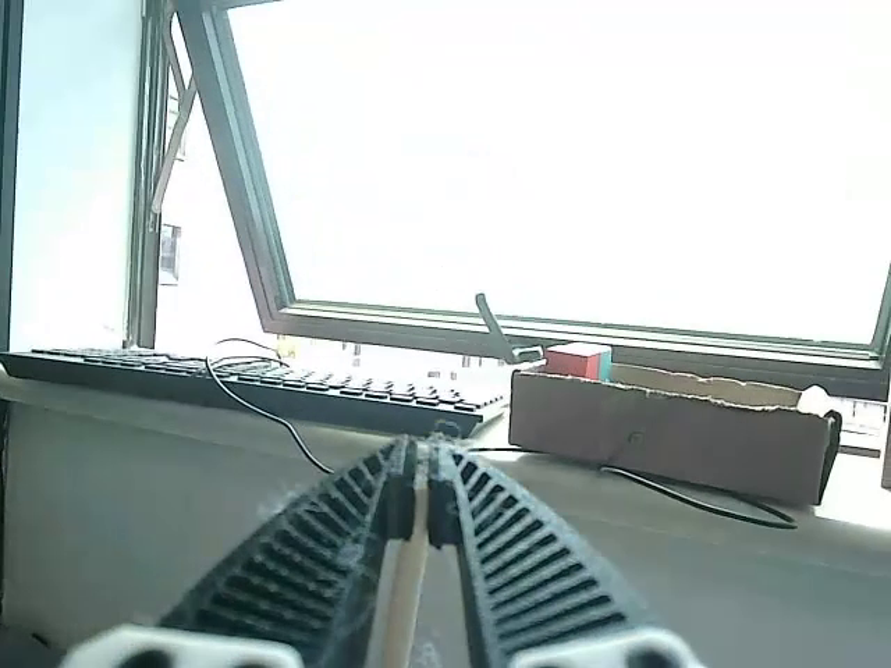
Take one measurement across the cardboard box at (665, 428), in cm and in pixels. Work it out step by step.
Real size ~ 18.4 cm
Opposite edges: (511, 410), (837, 450)
Size in pixels = sqrt((837 - 511)**2 + (450 - 410)**2) = 328 px
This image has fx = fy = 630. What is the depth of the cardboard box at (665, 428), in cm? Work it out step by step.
Distance from the camera = focal length * real size / size in pixels = 630 * 18.4 / 328 = 35.3 cm
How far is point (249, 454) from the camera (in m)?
0.511
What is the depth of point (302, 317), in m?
0.886
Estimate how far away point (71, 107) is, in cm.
64.3
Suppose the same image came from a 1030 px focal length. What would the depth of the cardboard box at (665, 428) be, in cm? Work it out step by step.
Distance from the camera = focal length * real size / size in pixels = 1030 * 18.4 / 328 = 57.8 cm
